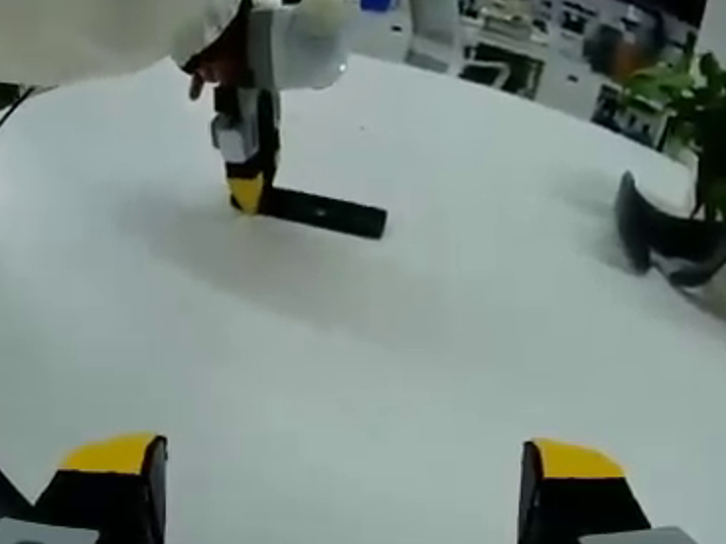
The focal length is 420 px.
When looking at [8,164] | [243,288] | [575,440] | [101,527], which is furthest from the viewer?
[8,164]

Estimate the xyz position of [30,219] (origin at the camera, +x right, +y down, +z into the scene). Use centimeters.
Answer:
(-33.5, -4.7, 31.9)

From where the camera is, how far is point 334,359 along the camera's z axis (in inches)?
10.56

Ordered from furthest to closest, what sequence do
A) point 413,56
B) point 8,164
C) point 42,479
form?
point 413,56
point 8,164
point 42,479

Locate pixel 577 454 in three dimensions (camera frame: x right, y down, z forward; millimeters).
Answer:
(57, 49, 92)

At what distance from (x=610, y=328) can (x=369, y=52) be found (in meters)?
2.555

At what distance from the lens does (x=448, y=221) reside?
1.383ft

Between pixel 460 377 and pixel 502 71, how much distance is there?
2.122 m

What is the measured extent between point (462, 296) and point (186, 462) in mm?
240

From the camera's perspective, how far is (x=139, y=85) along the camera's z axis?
66.9 cm

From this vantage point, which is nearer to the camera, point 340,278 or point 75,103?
point 340,278

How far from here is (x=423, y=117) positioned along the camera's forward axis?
2.228 feet

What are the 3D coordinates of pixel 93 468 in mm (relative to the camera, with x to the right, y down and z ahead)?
(-64, 49, 77)

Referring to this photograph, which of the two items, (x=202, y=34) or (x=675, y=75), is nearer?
(x=202, y=34)

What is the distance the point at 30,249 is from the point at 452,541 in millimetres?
398

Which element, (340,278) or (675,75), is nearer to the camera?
(340,278)

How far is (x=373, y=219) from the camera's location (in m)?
0.382

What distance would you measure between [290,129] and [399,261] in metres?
0.306

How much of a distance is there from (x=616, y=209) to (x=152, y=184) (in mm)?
524

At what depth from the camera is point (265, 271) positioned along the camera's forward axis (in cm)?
32.4

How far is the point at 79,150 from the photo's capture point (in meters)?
0.442

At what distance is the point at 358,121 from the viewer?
618mm

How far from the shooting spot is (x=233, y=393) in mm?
235
